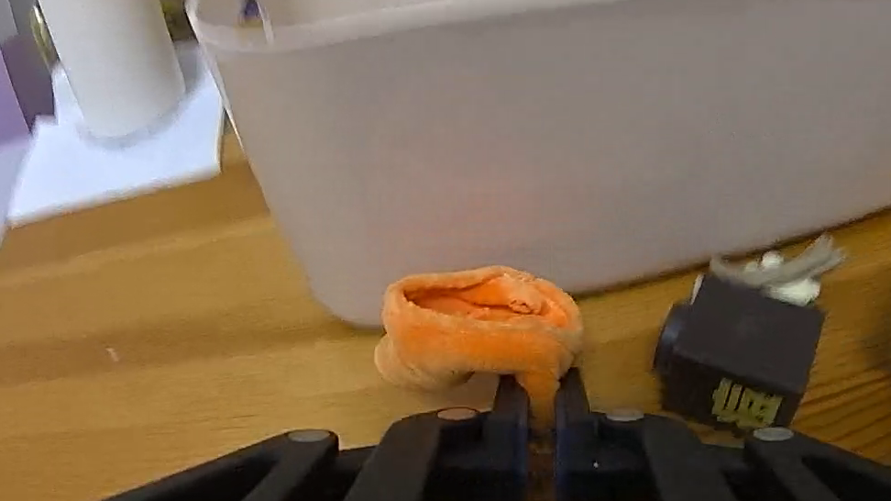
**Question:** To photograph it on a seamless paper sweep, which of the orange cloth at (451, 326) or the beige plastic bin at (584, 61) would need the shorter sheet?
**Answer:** The orange cloth.

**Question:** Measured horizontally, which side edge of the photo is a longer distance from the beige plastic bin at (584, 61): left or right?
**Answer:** Left.

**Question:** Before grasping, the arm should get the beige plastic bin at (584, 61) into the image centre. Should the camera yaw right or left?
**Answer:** Right.

